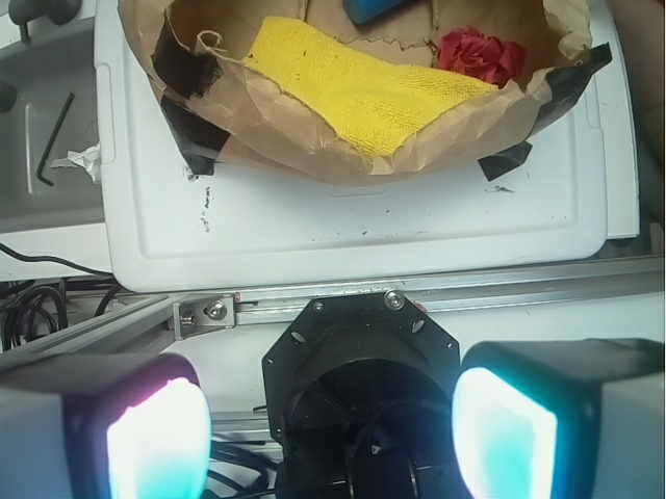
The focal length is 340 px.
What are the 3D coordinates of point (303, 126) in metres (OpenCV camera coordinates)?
(-0.006, -0.057, 0.153)

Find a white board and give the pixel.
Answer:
(343, 224)

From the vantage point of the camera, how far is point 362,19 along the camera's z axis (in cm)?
25.4

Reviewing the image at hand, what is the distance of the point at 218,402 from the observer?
283 millimetres

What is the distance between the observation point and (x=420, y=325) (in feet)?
0.88

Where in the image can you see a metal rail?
(415, 295)

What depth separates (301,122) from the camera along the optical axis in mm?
152

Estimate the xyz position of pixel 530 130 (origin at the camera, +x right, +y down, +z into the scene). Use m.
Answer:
(0.108, -0.063, 0.167)

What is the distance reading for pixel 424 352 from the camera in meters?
0.27

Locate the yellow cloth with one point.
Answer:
(364,87)

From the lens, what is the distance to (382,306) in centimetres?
26.7

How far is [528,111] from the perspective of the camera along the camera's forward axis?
0.15m

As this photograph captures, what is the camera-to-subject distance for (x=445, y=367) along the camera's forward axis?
0.27 metres
